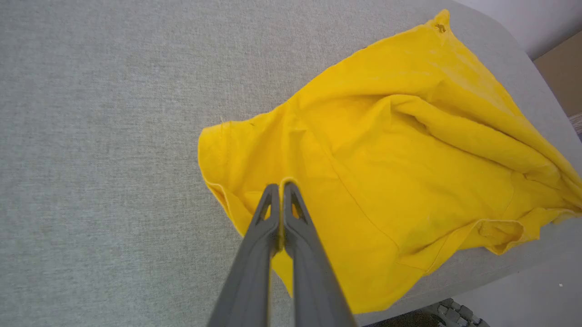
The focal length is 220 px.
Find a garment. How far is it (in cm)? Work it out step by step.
Pixel: (400, 150)
Opposite edges: (335, 65), (437, 268)
Span in the image = √((437 − 335)² + (268 − 65)²) = 227 px
Actual span ≈ 19.2 cm
Depth = focal length × actual span ÷ span in the image = 220 × 19.2 ÷ 227 = 18.6 cm
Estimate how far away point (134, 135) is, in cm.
14.8
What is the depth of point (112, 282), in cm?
12.8
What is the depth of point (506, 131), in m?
0.229
